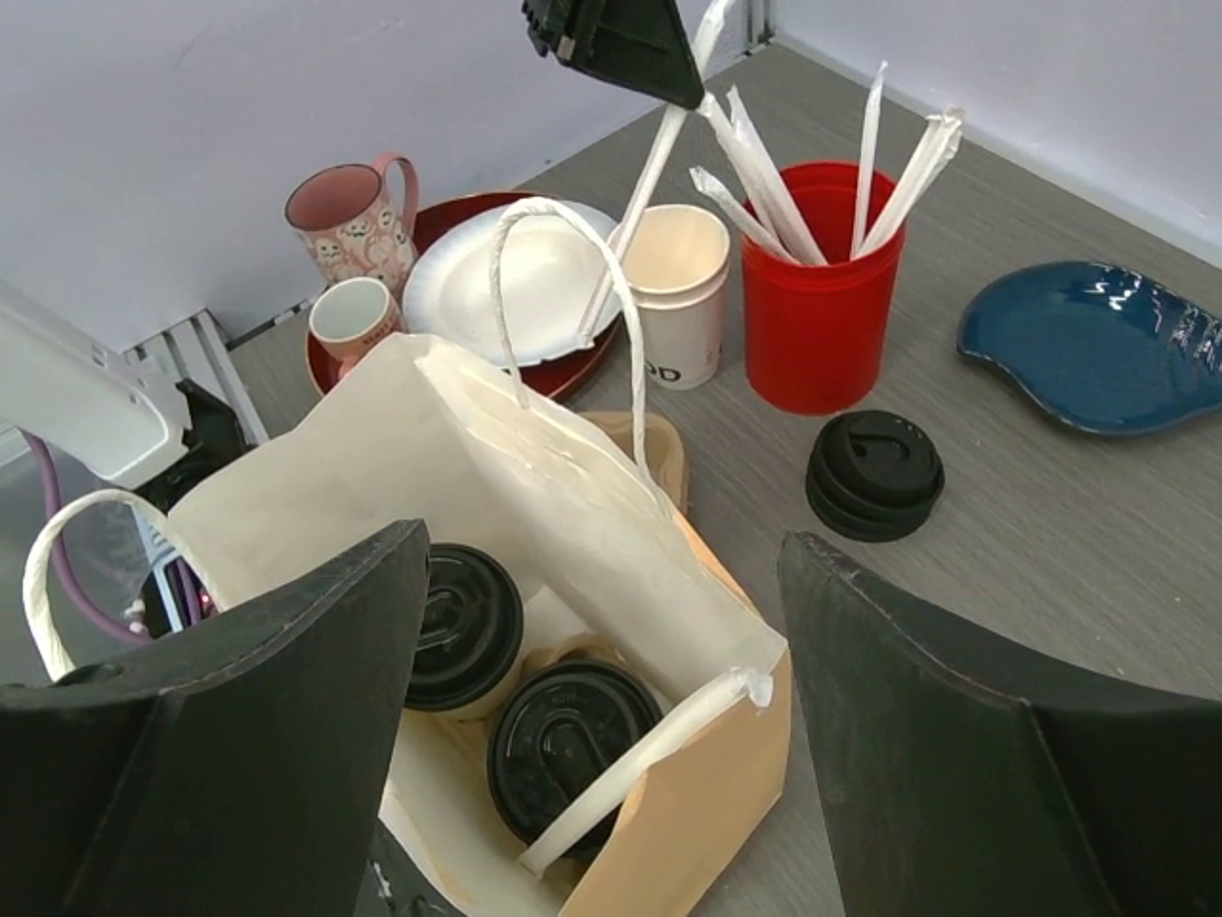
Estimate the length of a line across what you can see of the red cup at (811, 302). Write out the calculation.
Real size ~ 18.1 cm
Edge pixels: (790, 411), (839, 162)
Size in the image = sqrt((839 - 790)**2 + (411 - 162)**2) = 254 px
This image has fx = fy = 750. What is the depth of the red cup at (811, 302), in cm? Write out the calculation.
Distance = focal length * real size / size in the image = 750 * 18.1 / 254 = 53.4 cm
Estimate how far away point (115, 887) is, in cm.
6.3
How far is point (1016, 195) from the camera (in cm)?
67.5
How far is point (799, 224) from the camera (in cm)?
49.2
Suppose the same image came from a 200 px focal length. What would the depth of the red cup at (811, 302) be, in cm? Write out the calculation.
Distance = focal length * real size / size in the image = 200 * 18.1 / 254 = 14.3 cm
